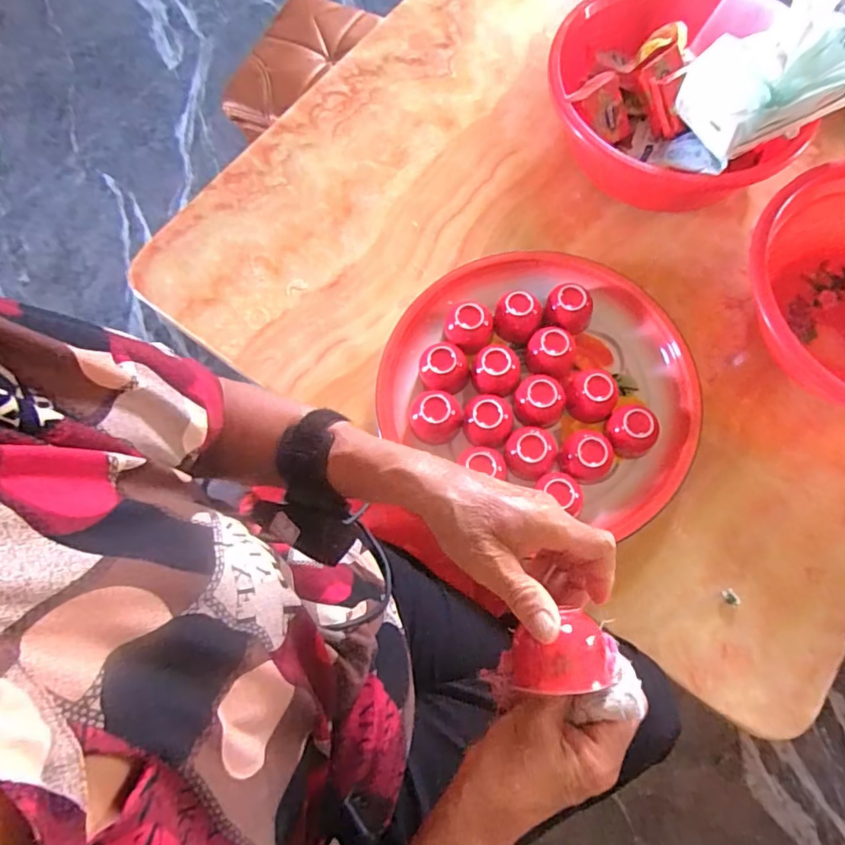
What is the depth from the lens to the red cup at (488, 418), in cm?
54.7
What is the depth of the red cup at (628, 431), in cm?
55.4
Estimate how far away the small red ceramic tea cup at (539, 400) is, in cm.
55.2
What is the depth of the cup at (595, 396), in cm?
56.3
